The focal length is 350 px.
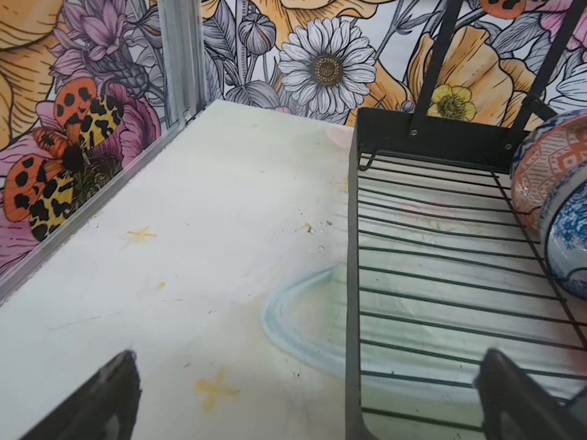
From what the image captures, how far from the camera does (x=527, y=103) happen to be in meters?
0.298

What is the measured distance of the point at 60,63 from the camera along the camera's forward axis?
0.298 metres

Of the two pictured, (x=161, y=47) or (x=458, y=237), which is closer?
(x=458, y=237)

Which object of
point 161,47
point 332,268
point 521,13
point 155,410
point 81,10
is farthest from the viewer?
point 161,47

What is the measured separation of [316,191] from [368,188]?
0.050 meters

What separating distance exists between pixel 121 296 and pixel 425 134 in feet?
0.970

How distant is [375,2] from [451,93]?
5.52 inches

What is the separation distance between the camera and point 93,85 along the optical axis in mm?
339

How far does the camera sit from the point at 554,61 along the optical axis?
0.901 feet

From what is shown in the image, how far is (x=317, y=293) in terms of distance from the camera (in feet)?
0.840

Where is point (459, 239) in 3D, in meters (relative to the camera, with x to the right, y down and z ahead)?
(0.140, 0.014, 0.288)

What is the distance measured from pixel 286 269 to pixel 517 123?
25.5cm

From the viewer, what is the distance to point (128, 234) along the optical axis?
0.285m

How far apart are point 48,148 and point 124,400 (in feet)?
0.966

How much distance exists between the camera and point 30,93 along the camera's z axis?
0.279 metres

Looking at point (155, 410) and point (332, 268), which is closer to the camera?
point (155, 410)

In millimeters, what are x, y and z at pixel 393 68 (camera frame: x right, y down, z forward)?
(125, -178, 409)

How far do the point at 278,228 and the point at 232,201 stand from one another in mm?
53

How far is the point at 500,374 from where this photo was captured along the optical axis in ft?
0.306

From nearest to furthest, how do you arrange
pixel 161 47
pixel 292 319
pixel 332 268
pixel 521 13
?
pixel 292 319, pixel 332 268, pixel 521 13, pixel 161 47

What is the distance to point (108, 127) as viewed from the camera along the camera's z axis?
0.372 meters

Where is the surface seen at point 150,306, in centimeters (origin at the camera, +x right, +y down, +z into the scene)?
(-9.3, 5.1, 24.2)

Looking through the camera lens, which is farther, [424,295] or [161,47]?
[161,47]
